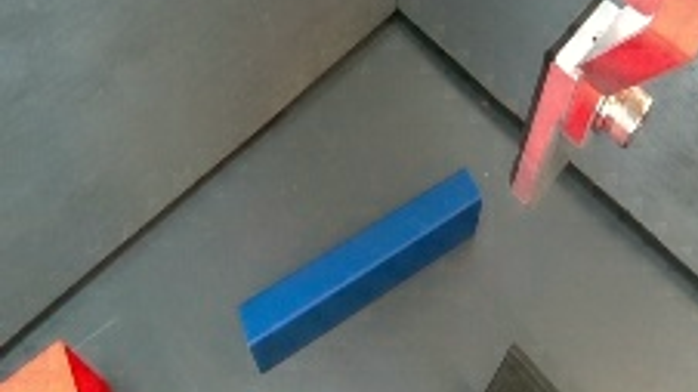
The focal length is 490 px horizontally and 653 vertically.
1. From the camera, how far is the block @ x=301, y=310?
Around 263 mm.
